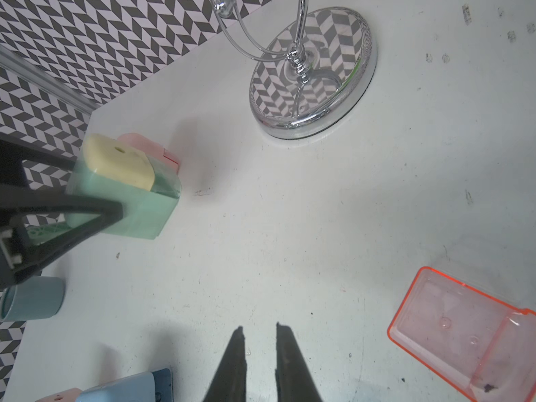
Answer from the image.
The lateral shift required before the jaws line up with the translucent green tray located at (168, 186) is 73 millimeters left.
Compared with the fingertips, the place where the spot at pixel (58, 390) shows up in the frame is lower.
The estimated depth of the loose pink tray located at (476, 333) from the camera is 142 millimeters.
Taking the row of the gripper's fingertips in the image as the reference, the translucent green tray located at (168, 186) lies above it.
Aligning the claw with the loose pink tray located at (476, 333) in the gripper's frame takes 143 millimeters right and 44 millimeters down.
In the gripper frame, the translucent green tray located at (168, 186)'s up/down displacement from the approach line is 6 millimeters up.
